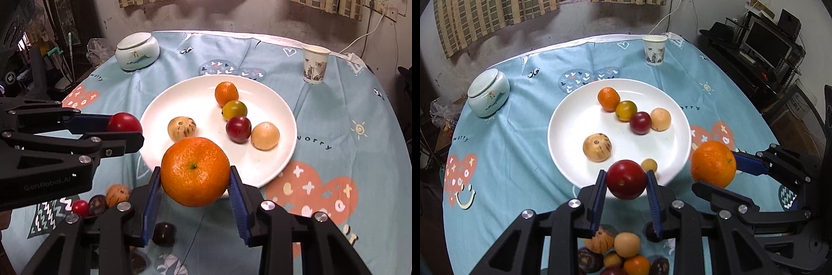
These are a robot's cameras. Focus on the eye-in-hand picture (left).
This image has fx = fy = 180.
**Question:** What's the distance from my viewpoint to the orange @ (x=195, y=172)? [cm] Use a full sentence.
**Answer:** By my estimate, the orange @ (x=195, y=172) is 9.8 centimetres from the camera.

**Question:** What gripper opening do I need for the orange @ (x=195, y=172)? [cm] Use a full sentence.
**Answer:** The physical width of the orange @ (x=195, y=172) comes out to 4.1 centimetres.

